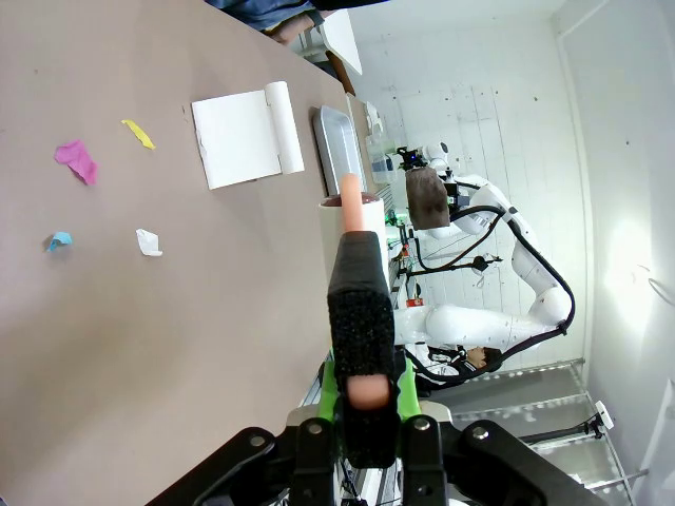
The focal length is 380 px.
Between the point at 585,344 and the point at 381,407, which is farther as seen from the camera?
the point at 585,344

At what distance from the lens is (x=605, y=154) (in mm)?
2662

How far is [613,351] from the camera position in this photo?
2.955 meters

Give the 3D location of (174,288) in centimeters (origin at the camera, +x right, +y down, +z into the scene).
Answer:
(-15.9, 1.3, 33.1)

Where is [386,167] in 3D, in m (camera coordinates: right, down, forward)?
(0.266, -0.683, 2.359)

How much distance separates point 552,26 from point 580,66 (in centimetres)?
60.1

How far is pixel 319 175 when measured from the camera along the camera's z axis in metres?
0.782

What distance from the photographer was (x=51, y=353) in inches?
7.68

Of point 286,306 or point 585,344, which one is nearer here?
point 286,306

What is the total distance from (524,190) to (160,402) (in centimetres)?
391.2

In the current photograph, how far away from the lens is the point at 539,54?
9.827ft

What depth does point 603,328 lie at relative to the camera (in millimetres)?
3195

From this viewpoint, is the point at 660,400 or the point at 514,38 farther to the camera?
the point at 514,38

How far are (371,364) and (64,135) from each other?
0.900 feet

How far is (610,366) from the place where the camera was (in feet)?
9.932

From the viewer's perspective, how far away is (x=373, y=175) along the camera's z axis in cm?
241.6

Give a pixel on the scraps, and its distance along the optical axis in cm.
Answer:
(76, 160), 22.9 cm

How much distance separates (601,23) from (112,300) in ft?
11.161
